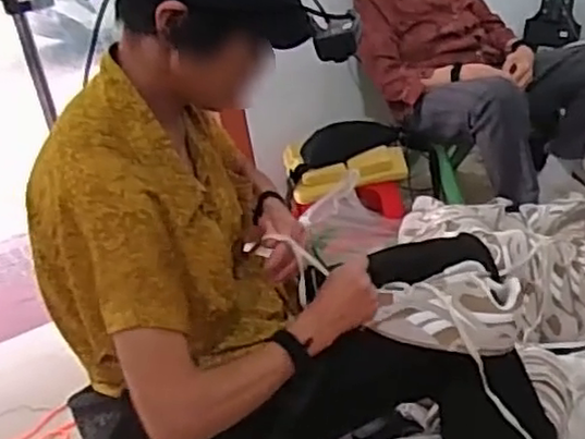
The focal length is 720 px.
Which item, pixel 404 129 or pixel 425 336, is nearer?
pixel 425 336

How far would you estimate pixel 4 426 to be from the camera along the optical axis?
1.582m

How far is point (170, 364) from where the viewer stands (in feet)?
2.455

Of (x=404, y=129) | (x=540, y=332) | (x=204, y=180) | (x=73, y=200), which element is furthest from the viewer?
(x=404, y=129)

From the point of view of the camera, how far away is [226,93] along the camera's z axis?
0.844 m

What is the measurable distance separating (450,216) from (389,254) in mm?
540

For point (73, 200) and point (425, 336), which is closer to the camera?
point (73, 200)

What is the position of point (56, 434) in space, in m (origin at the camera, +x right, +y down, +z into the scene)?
(-0.439, 0.406, 1.451)

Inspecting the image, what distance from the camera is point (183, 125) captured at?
913 mm

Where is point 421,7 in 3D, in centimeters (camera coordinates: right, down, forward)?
(33.4, -54.9, 182.7)

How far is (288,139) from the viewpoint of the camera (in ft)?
6.416

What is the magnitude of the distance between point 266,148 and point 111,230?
1178mm

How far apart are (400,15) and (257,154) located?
51.1cm

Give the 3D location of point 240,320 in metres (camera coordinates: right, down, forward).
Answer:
(-0.063, 0.129, 0.943)

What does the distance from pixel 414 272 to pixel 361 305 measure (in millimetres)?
174

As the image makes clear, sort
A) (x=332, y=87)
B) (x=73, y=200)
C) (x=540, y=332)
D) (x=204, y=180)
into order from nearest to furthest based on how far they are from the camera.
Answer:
(x=73, y=200) < (x=204, y=180) < (x=540, y=332) < (x=332, y=87)

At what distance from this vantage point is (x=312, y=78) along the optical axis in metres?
1.967

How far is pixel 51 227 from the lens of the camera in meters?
0.815

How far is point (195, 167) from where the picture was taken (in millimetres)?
921

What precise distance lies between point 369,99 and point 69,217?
1.416 m

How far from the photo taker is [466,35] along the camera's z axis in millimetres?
1848

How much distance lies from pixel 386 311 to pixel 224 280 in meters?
0.223
